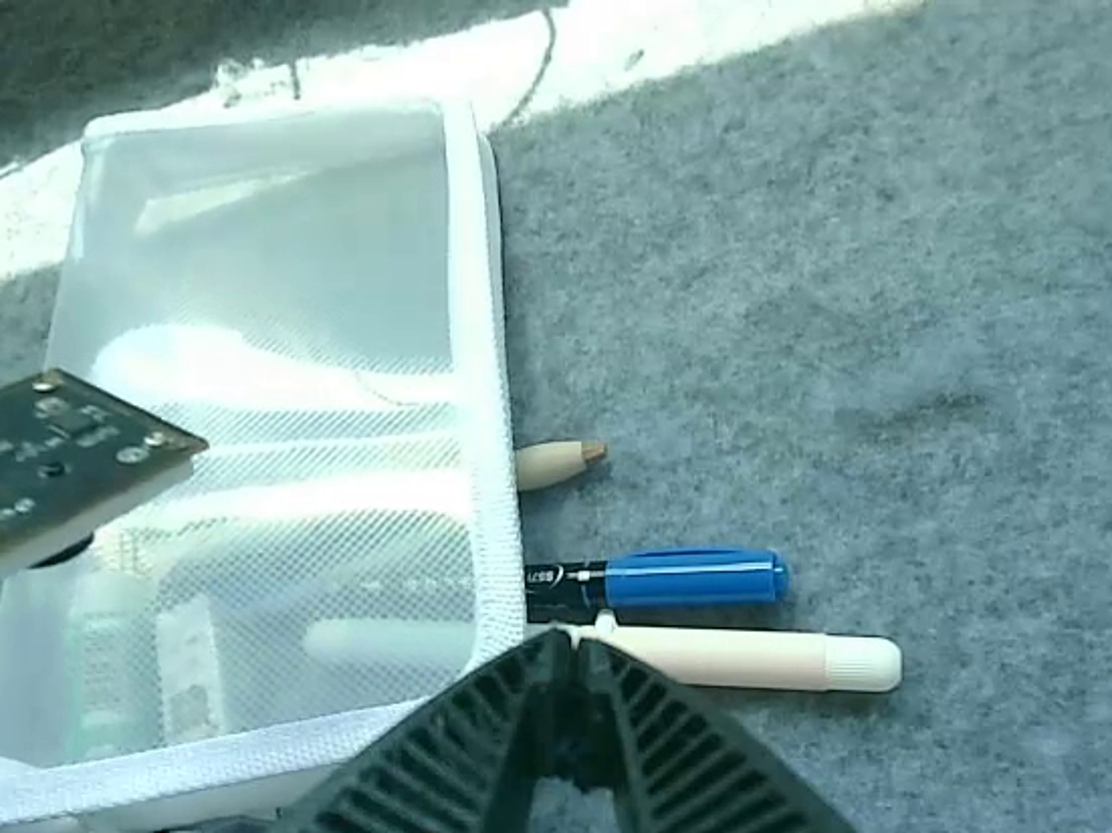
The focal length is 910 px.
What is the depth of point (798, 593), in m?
0.205
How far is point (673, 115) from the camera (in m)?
0.275
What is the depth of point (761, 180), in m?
0.256
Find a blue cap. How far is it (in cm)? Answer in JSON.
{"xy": [687, 575], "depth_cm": 20.2}
